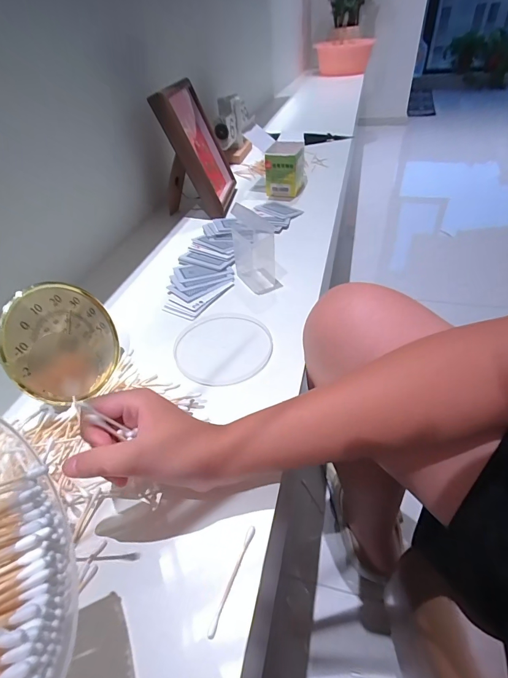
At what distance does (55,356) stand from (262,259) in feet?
1.059

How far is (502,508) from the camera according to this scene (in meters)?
0.266

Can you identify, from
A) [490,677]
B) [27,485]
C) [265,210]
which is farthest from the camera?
[265,210]

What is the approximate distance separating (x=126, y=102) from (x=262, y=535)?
101.3 cm

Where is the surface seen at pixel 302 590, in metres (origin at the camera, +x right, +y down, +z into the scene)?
(0.119, 0.611, 0.858)

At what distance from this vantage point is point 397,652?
480mm

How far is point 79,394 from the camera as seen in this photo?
35.9 centimetres

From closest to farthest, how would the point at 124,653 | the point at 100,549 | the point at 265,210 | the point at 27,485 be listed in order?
the point at 27,485
the point at 124,653
the point at 100,549
the point at 265,210

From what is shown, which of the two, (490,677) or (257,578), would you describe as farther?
(490,677)

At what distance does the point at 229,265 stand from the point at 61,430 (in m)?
0.323

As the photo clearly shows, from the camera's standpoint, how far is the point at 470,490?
11.04 inches

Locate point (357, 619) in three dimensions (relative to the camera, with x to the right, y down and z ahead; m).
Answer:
(0.151, 0.409, 0.514)

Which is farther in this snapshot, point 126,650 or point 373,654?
point 373,654

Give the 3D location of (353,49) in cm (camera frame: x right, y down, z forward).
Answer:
(52.7, -153.7, 187.3)

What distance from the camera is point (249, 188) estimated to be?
81.4cm

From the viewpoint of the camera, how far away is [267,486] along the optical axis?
297 millimetres

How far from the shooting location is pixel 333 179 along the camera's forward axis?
917mm

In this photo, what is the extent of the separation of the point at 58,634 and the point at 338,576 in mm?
522

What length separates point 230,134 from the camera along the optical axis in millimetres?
879

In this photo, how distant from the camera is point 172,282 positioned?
0.528 meters

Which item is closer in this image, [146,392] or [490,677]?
[146,392]

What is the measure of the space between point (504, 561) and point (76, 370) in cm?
41.5

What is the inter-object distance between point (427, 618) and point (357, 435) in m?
0.266
